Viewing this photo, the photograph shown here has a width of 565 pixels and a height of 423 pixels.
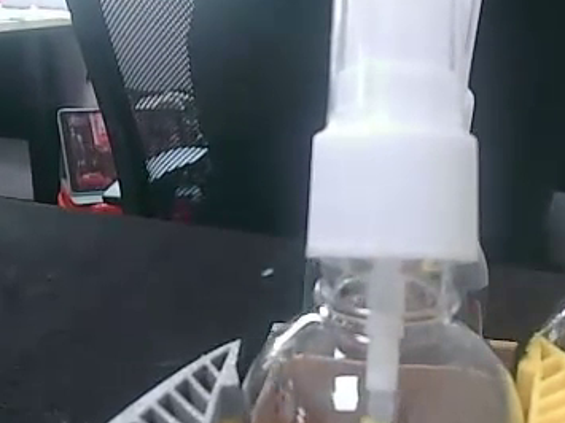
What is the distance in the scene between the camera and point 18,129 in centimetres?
245.1

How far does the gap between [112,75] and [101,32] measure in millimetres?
46

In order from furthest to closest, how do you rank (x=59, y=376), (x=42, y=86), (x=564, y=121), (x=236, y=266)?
(x=42, y=86) > (x=564, y=121) > (x=236, y=266) > (x=59, y=376)

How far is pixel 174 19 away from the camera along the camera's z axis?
629mm

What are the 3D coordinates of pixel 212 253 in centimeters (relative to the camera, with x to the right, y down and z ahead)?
(-3.9, 2.4, 41.1)

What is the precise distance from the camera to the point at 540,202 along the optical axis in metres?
0.645

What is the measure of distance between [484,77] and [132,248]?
321 mm

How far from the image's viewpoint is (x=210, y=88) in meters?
0.663

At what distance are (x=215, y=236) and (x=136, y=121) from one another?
1.131ft

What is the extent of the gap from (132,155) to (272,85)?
202 millimetres

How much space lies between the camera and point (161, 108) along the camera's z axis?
718mm

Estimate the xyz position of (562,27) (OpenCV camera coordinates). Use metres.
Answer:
(0.211, -0.139, 0.540)

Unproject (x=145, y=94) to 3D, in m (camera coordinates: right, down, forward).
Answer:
(-0.132, -0.113, 0.719)

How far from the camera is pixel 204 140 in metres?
0.714

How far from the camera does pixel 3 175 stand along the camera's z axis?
2641 millimetres

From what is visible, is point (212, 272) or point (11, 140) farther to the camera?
point (11, 140)

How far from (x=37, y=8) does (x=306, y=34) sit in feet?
6.938

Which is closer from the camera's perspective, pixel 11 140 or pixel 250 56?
pixel 250 56

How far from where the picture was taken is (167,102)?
2.318 feet

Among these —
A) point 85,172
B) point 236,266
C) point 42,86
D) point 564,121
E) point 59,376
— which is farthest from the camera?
point 42,86

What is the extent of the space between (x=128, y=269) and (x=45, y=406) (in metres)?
0.125

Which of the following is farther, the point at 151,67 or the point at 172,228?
the point at 151,67

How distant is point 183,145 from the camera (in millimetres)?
736
